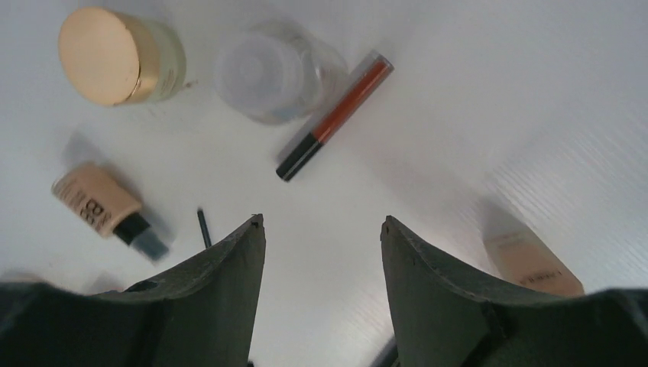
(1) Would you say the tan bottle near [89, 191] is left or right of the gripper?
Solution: left
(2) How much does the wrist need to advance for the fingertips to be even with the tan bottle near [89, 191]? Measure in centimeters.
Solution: 6.7 centimeters
